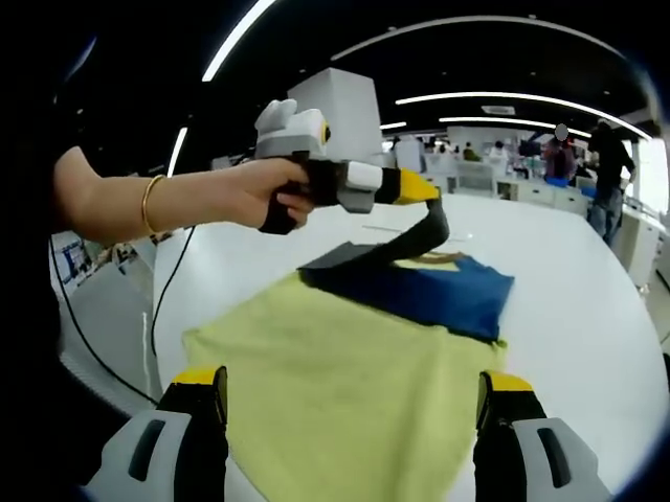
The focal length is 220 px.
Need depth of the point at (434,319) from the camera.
Depth: 23.2 centimetres.

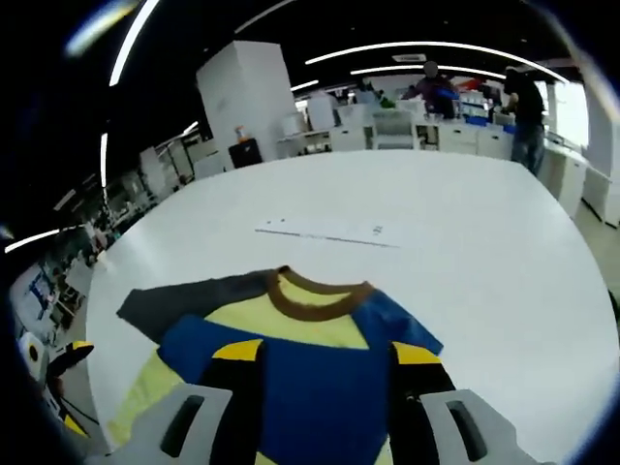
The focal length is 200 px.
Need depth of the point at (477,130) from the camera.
Depth: 127.5 centimetres.

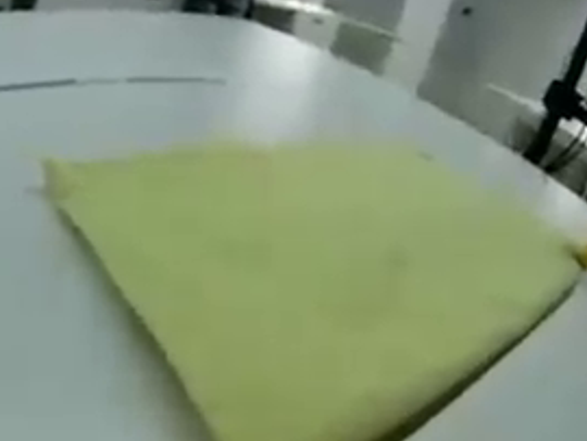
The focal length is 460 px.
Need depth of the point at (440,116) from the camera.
Depth: 70.1 centimetres.

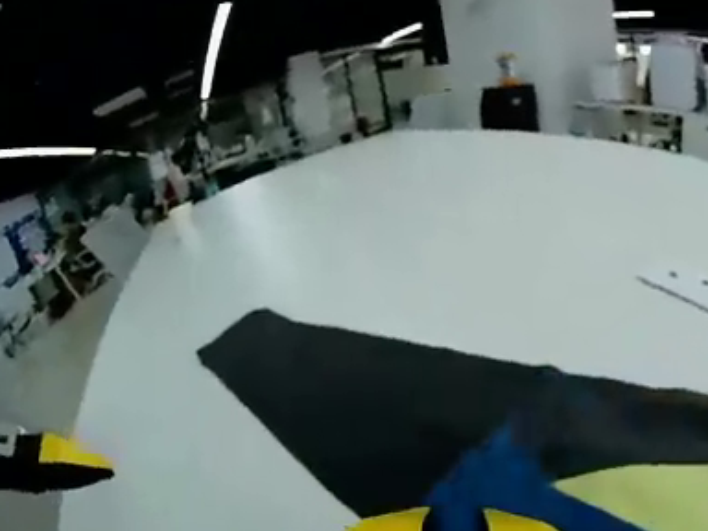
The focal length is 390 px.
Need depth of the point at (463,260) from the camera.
Depth: 39.8 centimetres.

